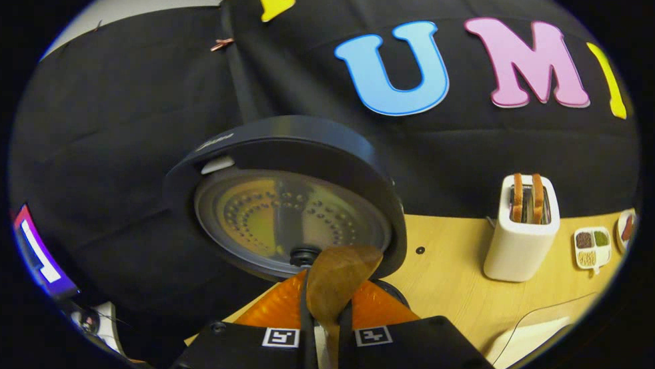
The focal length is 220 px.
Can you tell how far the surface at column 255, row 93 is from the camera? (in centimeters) 73.2cm.
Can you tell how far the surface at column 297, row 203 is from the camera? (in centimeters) 18.2cm.
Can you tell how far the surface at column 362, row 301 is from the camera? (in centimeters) 9.6cm.
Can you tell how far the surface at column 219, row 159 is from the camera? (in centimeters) 13.5cm.
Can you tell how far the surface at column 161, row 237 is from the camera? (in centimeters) 66.3cm.
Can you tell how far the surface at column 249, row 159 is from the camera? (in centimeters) 13.0cm.
